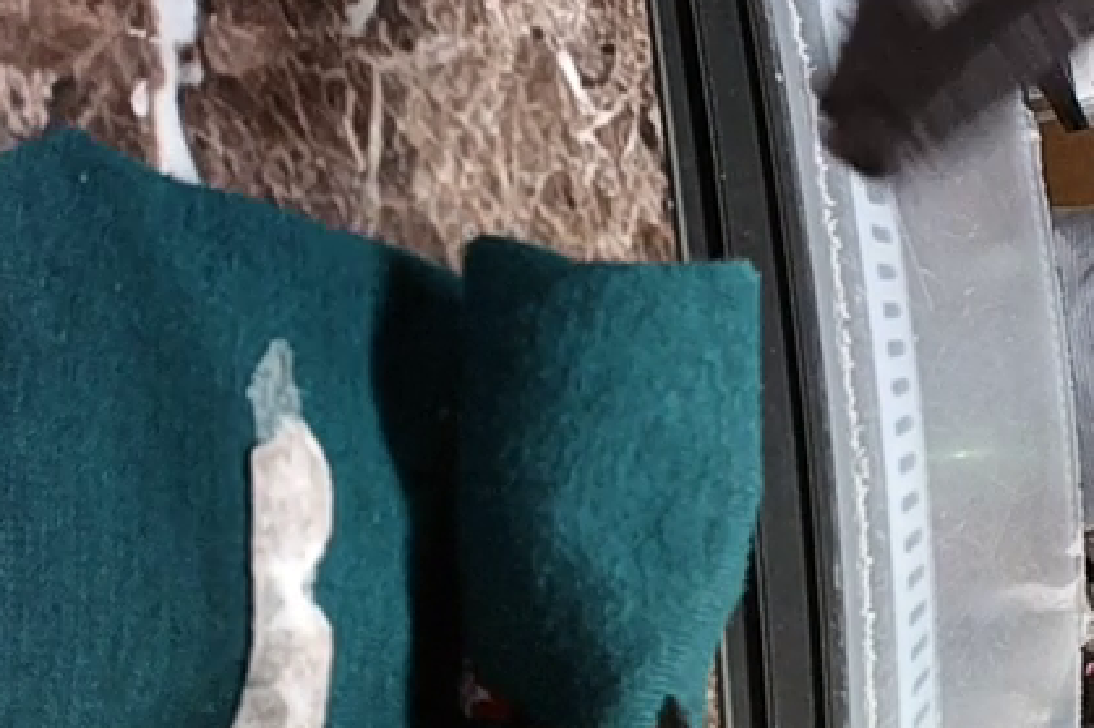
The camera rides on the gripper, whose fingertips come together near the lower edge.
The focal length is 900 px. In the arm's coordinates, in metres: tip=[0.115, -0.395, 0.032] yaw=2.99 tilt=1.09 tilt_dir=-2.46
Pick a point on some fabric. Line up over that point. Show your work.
Fabric: pixel (14, 614)
Where the gripper would land: (469, 704)
Offset right in the image: about -0.060 m
Offset up in the image: about 0.014 m
Image right, in the arm's axes = (cos(yaw), sin(yaw)) = (cos(2.99), sin(2.99)) = (-0.989, 0.151)
Image up, in the arm's axes = (-sin(yaw), cos(yaw)) = (-0.151, -0.989)
Move = offset right * image right + offset up * image up = -0.060 * (-0.989, 0.151) + 0.014 * (-0.151, -0.989) = (0.057, -0.023) m
Target = tip + move = (0.115, -0.395) + (0.057, -0.023) = (0.172, -0.418) m
Distance to move = sqrt(0.057^2 + (-0.023)^2) = 0.061 m
Already lined up (within 0.02 m)? 0.061 >= 0.02, so no
